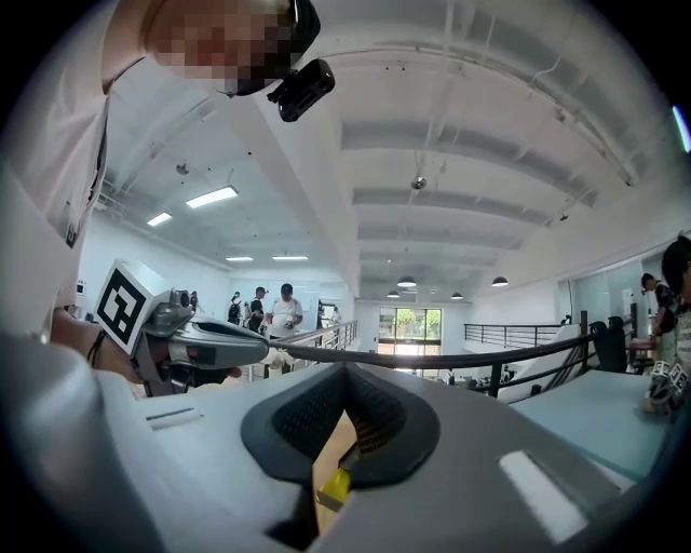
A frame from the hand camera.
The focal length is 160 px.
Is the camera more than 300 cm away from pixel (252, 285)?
yes
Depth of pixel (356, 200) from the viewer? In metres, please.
about 3.396 m
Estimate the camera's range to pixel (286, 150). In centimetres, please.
about 87.5 cm
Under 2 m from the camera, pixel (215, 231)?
no
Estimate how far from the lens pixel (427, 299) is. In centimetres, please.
about 640.6 cm
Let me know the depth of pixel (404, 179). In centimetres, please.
about 280.3 cm
